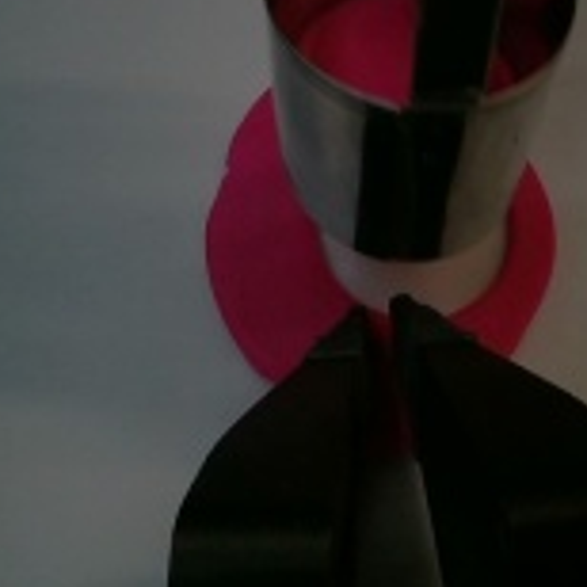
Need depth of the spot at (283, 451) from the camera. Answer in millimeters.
88 mm
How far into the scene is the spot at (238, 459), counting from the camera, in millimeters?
87 mm
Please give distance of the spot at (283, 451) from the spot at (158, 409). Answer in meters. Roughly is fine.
0.08 m
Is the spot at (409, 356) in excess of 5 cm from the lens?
Yes
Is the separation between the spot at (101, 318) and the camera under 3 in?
No
